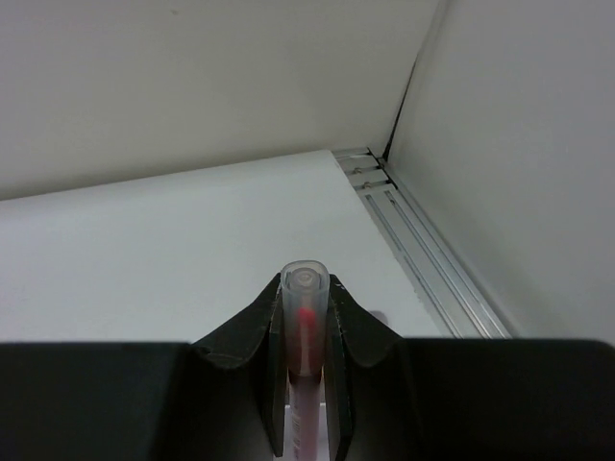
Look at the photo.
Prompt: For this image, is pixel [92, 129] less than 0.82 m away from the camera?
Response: Yes

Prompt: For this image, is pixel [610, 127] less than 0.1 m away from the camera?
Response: No

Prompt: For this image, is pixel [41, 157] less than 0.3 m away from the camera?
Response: No

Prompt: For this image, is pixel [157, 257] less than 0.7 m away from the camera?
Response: Yes

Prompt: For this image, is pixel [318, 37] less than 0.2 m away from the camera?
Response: No

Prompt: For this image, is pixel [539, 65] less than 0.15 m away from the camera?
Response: No

